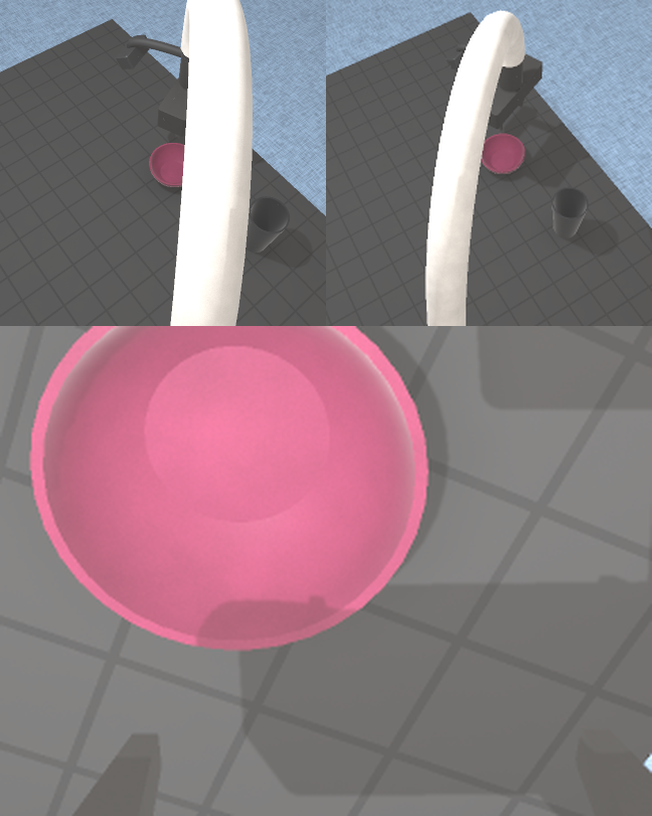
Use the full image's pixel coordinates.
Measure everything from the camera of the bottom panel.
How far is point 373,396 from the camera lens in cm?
23.3

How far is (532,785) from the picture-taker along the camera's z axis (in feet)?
1.043

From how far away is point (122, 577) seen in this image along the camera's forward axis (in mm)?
245

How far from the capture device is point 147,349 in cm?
23.2

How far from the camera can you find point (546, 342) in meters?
0.245

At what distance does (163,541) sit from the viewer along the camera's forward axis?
0.842 feet

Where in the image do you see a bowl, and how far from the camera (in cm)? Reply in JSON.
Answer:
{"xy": [229, 464], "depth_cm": 25.5}

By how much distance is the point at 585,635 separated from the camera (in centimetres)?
28.9

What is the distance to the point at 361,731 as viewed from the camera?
30.5 cm
